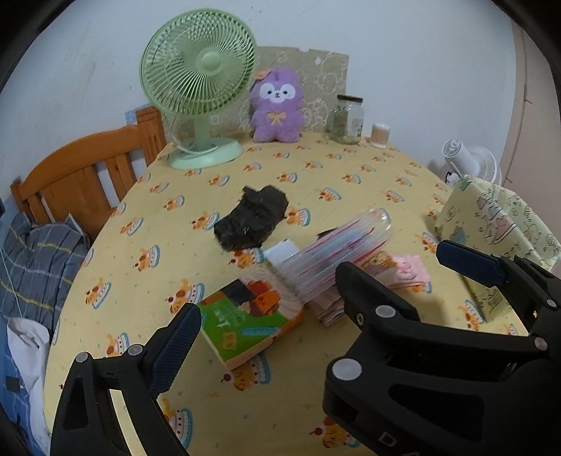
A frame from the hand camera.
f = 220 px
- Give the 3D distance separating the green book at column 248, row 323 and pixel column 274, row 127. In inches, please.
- From the green book at column 248, row 323 to pixel column 274, row 127 it is 19.0 in.
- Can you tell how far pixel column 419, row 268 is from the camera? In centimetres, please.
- The estimated depth of pixel column 419, row 268 from the camera is 19.6 cm.
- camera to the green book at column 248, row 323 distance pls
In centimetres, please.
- Along the camera's viewing axis, the green book at column 248, row 323 is 14.2 cm out.
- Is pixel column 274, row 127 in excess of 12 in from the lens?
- Yes.
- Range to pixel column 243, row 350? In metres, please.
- From where the picture was taken, pixel column 243, row 350 is about 0.127 m away.
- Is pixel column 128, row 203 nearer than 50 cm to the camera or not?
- Yes.
